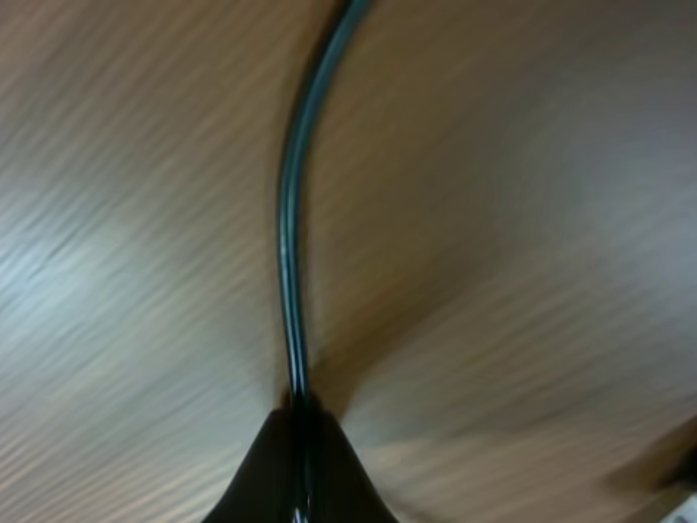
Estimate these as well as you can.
Of pixel x=272, y=25 and pixel x=15, y=439, the one farther from the camera is pixel x=15, y=439.
From the viewpoint of this photo, pixel x=262, y=92 is 7.0 cm away.
Along the camera's viewing axis, pixel x=665, y=311 is 8.9 cm out.
